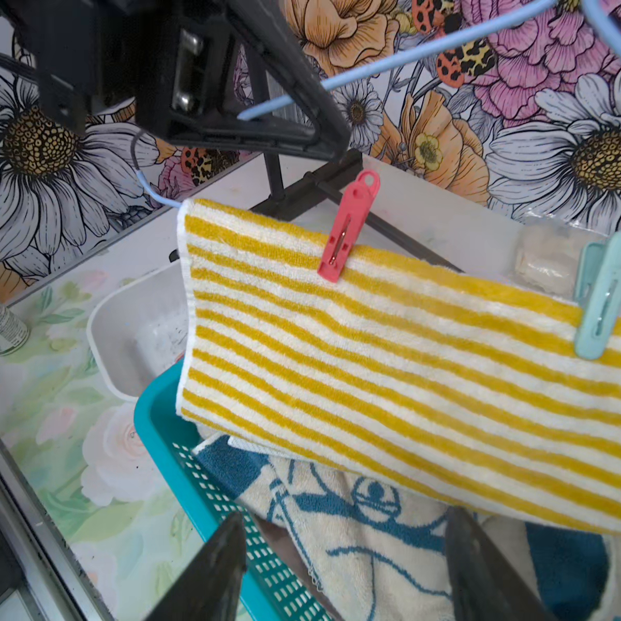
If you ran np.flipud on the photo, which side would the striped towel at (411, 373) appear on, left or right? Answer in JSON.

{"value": "right"}

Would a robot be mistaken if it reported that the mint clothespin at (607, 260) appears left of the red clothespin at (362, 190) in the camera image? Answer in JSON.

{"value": "yes"}

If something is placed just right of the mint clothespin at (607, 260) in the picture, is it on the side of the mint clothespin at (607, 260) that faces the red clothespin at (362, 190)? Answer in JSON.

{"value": "no"}

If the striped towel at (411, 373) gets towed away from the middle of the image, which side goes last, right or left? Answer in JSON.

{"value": "left"}

